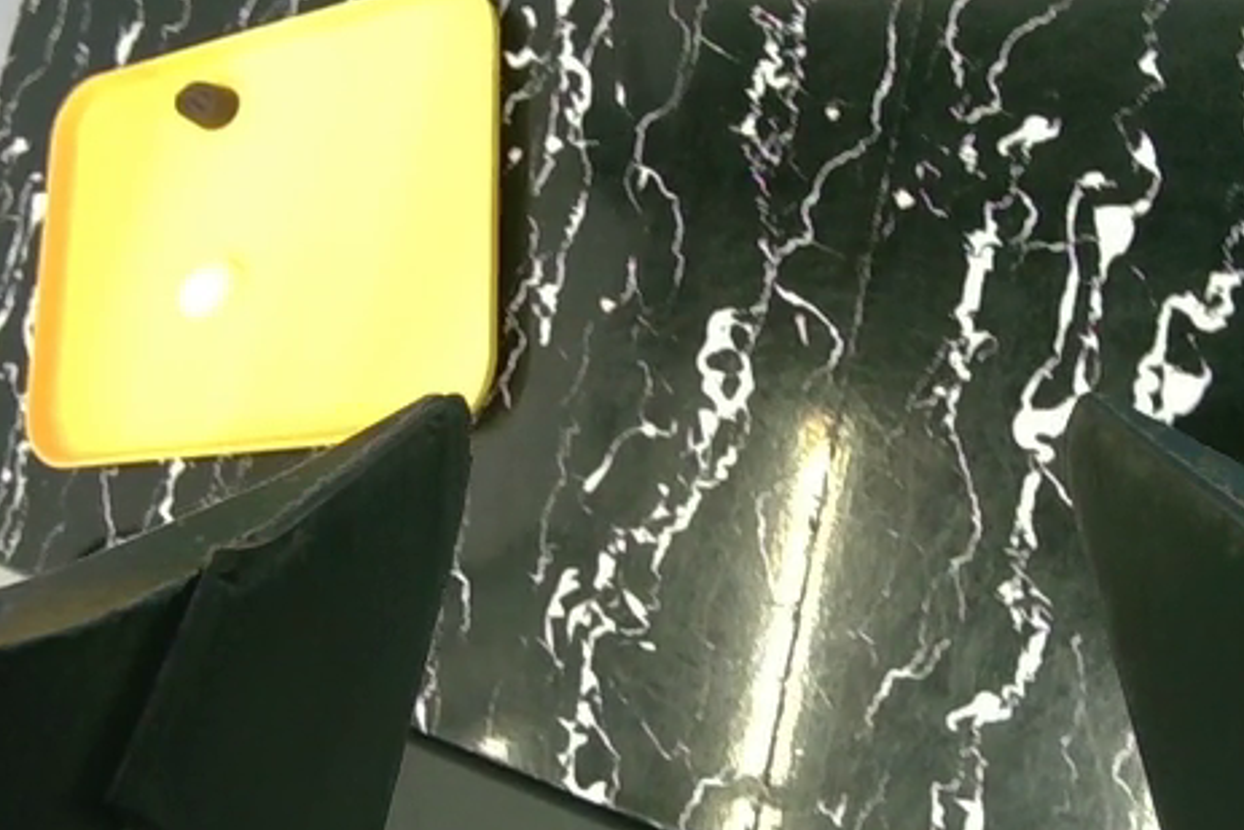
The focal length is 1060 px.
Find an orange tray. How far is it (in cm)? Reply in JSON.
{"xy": [272, 261], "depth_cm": 53.1}
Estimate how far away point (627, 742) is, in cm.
41.6
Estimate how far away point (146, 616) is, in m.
0.075
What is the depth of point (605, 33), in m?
0.482
